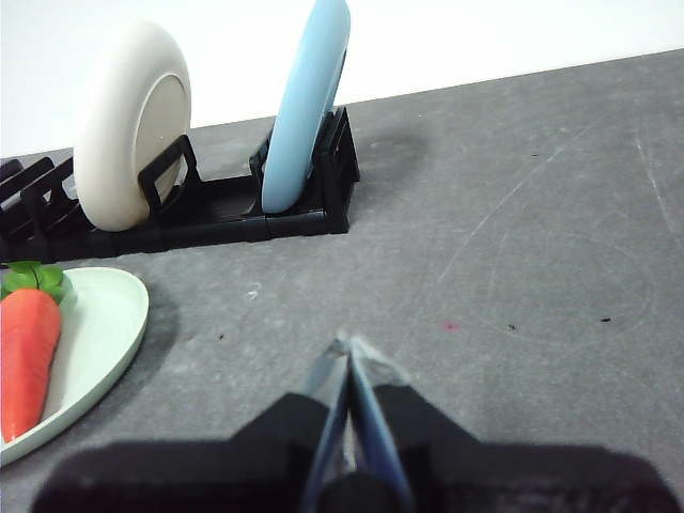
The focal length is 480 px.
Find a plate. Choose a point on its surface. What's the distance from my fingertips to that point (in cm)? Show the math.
Where the fingertips would meet: pixel (350, 347), depth ≈ 13.4 cm
Plate: pixel (136, 106), depth ≈ 38.7 cm
Forward = object depth − fingertip depth = 38.7 − 13.4 = 25.3 cm
Right of the fingertips ≈ -17.1 cm
Down from the fingertips ≈ -14.5 cm
Total distance = √(forward² + right² + down²) = √(25.3² + (-17.1)² + (-14.5)²) = 33.8 cm
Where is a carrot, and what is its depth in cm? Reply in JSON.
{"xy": [32, 289], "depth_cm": 36.8}
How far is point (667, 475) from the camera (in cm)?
20.4
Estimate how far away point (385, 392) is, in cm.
9.7
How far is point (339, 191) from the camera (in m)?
0.420
